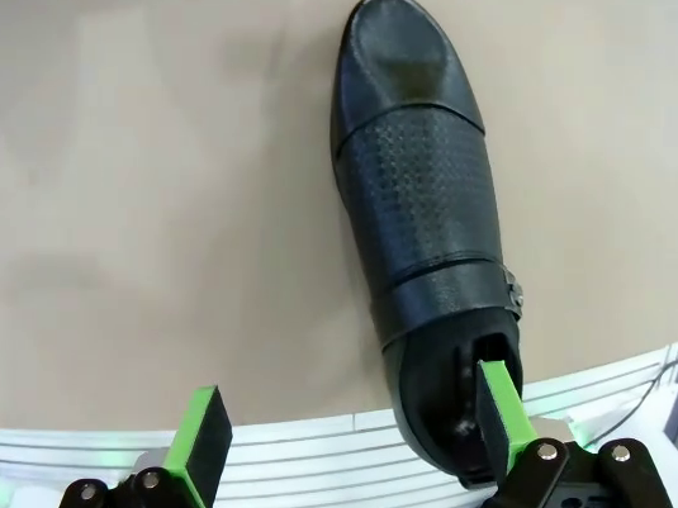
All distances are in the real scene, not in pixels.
The point at (401, 482) and the point at (569, 350) are 31.5 centimetres apart.
Of the point at (221, 288) and the point at (569, 350), the one nearer the lens is the point at (221, 288).
In camera coordinates, the point at (409, 335) has a depth of 20.2 centimetres.
